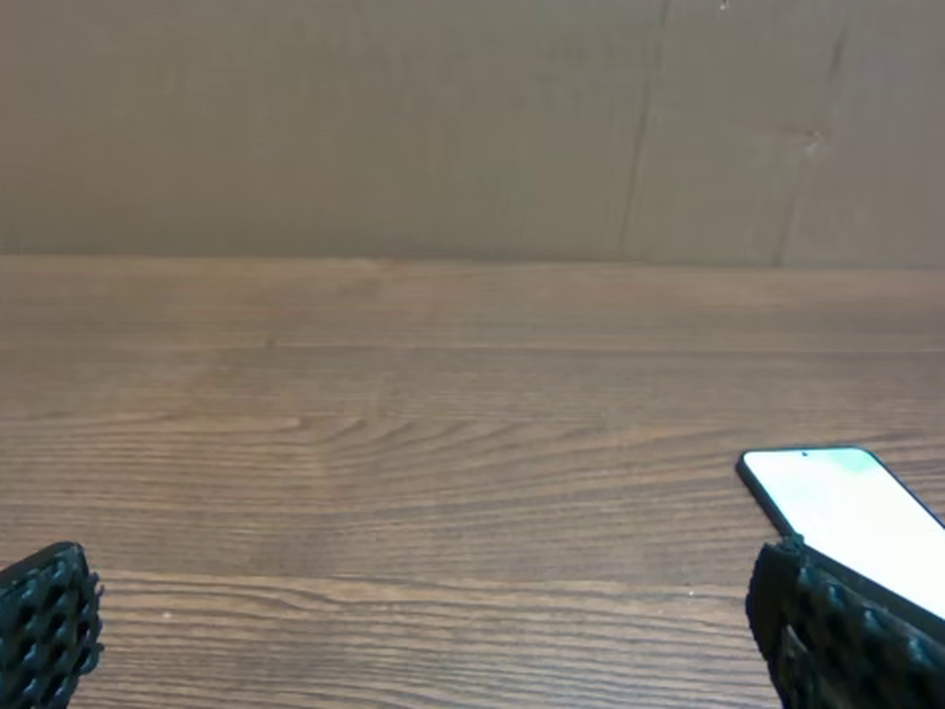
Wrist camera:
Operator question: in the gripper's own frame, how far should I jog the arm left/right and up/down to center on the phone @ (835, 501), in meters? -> right by 0.217; down by 0.143
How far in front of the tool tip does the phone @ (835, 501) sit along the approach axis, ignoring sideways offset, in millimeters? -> 192
